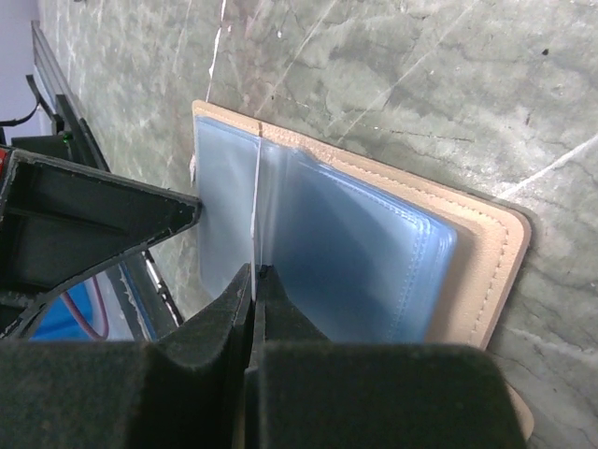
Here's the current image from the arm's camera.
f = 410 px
Operator: Of the surface at 150,170 and the surface at 382,129, is the latter farther from the camera? Format: JSON
Robot: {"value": false}
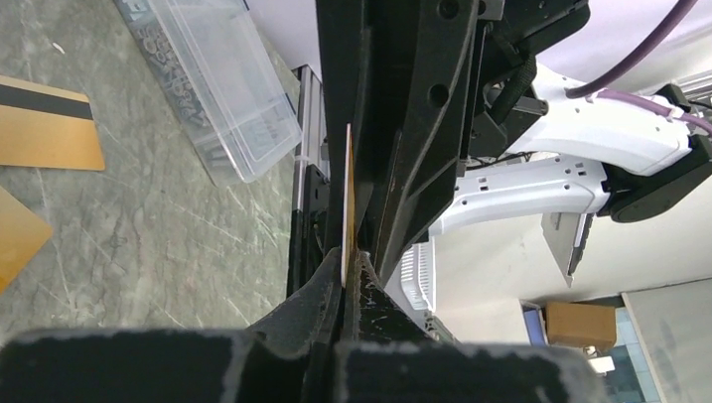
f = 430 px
Operator: Of the surface at 662,185 and the surface at 377,286, is the latter farther from the camera? Format: JSON
Robot: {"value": false}
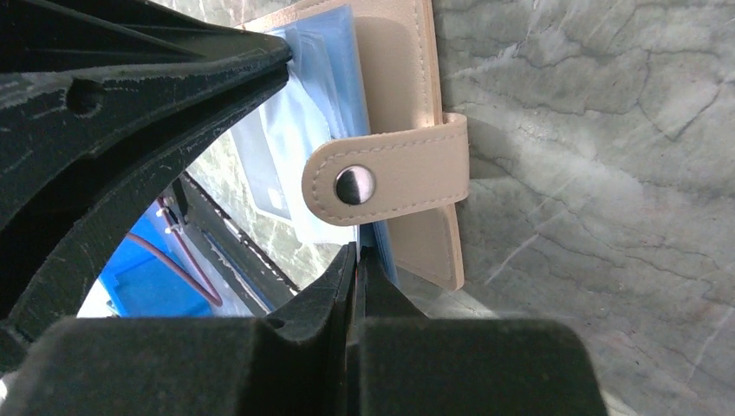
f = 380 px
Operator: Of the surface at 2,217 and the surface at 516,232, is the latter farther from the camera? Format: JSON
Robot: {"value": true}
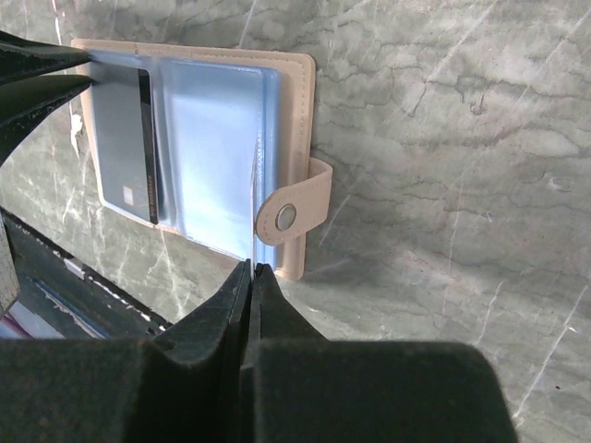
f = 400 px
Operator: Of the surface at 66,25 and the surface at 78,230, is the latter farther from the camera? Format: JSON
Robot: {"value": true}
